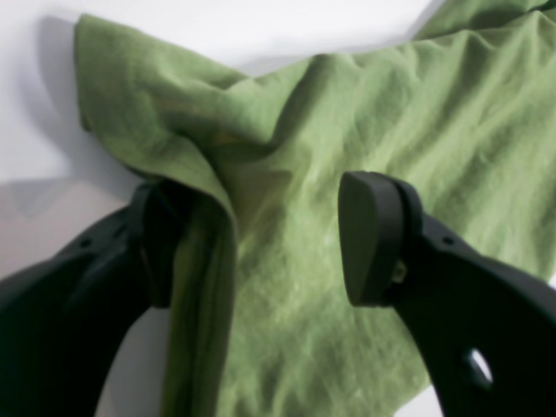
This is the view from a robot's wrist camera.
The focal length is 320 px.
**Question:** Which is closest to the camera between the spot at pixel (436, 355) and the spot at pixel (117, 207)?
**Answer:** spot at pixel (436, 355)

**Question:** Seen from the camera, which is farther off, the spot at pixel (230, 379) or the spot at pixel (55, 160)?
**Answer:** spot at pixel (230, 379)

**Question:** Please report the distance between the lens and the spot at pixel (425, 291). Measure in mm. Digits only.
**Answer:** 79

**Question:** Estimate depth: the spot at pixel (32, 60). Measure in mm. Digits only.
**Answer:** 93

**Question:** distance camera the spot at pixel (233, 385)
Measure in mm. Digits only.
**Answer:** 123

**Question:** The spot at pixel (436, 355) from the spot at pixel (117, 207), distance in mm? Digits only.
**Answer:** 101

